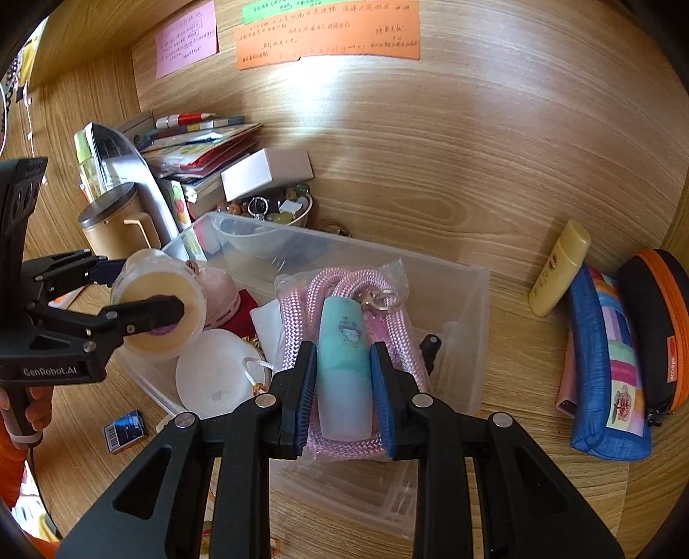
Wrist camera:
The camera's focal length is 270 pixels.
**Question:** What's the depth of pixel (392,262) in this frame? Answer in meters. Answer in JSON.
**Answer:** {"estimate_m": 0.177}

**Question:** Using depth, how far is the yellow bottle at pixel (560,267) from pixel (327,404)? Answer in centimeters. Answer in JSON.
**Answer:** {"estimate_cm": 22.1}

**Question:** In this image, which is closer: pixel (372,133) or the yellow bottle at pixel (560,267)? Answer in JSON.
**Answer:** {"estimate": "yellow bottle at pixel (560,267)"}

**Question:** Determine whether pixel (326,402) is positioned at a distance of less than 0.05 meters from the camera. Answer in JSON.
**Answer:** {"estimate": false}

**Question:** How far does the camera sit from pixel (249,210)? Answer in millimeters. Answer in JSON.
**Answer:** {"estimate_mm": 242}

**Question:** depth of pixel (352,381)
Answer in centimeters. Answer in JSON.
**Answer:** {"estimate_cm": 10.0}

